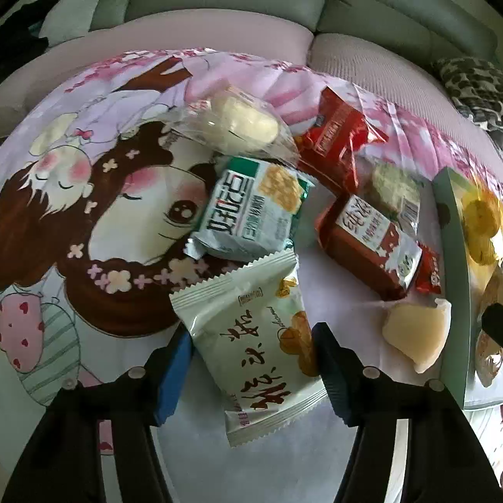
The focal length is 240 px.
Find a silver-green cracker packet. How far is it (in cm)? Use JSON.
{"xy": [248, 221], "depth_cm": 12.3}
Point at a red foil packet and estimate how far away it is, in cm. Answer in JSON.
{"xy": [328, 147], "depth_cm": 14.6}
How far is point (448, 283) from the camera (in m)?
0.148
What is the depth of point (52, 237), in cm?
12.9
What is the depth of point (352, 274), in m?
0.145
